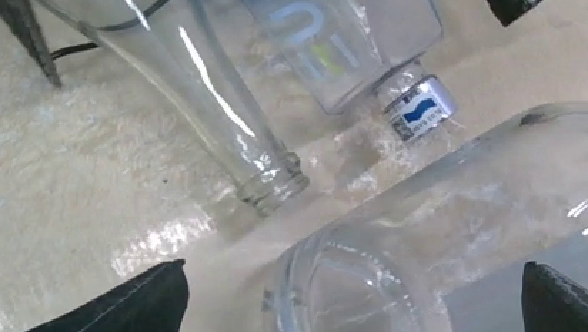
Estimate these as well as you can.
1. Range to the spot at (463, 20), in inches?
15.4 inches
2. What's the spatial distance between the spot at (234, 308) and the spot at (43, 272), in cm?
8.9 centimeters
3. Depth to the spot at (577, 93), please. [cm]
40.4 centimeters
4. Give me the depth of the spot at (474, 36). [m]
0.391 meters
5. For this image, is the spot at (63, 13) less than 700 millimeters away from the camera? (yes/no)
yes
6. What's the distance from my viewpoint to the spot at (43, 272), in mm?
298 millimeters
